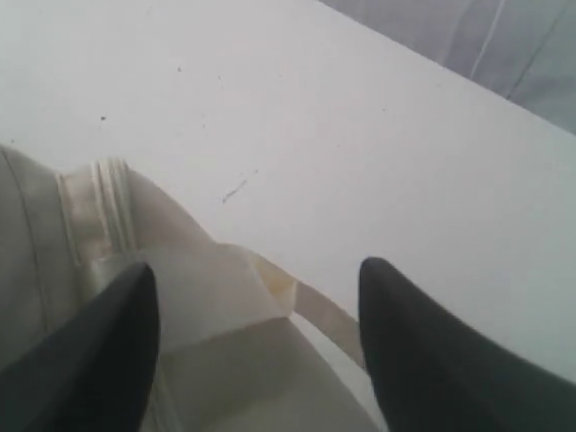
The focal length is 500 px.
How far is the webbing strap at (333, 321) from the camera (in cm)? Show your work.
True size ~ 2.1 cm
Edges: (324, 333), (344, 310)
Apparent size = sqrt((344 - 324)**2 + (333 - 310)**2) = 30 px
Distance from the camera = focal length * true size / apparent size = 500 * 2.1 / 30 = 35.0 cm
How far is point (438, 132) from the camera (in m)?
0.449
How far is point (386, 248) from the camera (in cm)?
37.0
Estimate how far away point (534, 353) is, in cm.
32.4
